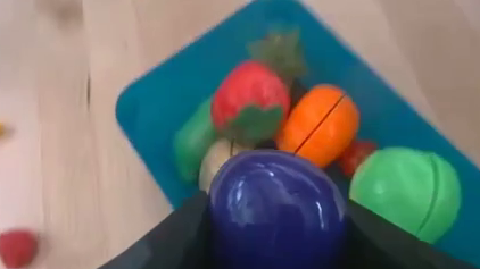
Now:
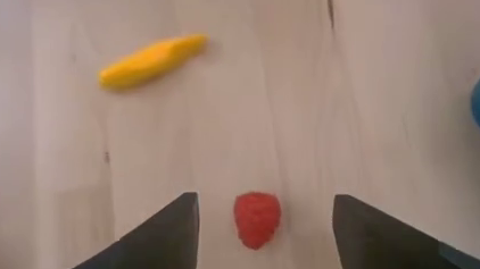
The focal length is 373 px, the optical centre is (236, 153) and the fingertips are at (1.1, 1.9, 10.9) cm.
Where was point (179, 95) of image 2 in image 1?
out of view
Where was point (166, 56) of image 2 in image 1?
out of view
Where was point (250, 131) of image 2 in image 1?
[27, 189]
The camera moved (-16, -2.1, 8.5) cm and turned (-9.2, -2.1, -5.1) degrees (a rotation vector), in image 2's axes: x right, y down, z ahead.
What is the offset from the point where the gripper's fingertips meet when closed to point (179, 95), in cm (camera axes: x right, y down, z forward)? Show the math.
Same point in image 1: out of view, so can't triangulate
Estimated depth: about 22.1 cm
Right of the camera = (x - centre x) * depth / focal length = (179 - 236) * 22.1 / 373 = -3.4 cm
Down from the camera = (y - centre y) * depth / focal length = (95 - 153) * 22.1 / 373 = -3.4 cm
Offset = (right, down, depth) - fingertips = (-3.4, -3.4, 22.1) - (1.1, 1.9, 10.9) = (-4.5, -5.3, 11.2) cm
Between the fingers? no
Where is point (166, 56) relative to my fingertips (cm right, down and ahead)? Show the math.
Same point in image 1: out of view, so can't triangulate
Estimated depth: about 21.4 cm
Right of the camera = (x - centre x) * depth / focal length = (166 - 236) * 21.4 / 373 = -4.0 cm
Down from the camera = (y - centre y) * depth / focal length = (56 - 153) * 21.4 / 373 = -5.6 cm
Offset = (right, down, depth) - fingertips = (-4.0, -5.6, 21.4) - (1.1, 1.9, 10.9) = (-5.1, -7.5, 10.5) cm
Between the fingers? no
